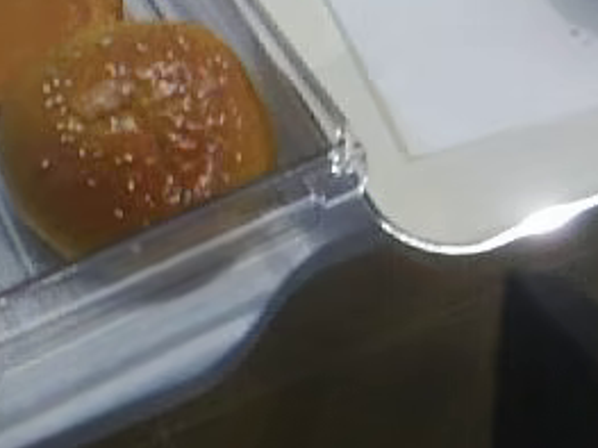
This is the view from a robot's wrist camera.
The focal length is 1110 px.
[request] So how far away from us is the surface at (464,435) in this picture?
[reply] 1.2 metres
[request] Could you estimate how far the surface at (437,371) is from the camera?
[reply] 1.2 metres
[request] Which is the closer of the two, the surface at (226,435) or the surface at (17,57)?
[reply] The surface at (17,57)
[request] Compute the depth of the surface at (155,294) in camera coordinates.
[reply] 0.4 metres
